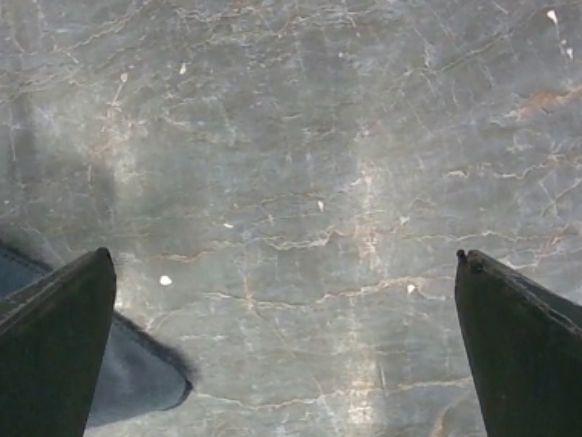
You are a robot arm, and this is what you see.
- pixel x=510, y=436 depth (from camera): 11.4 cm.
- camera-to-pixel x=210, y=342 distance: 39.5 cm.
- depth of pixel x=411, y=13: 35.2 cm.
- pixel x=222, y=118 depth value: 36.6 cm.
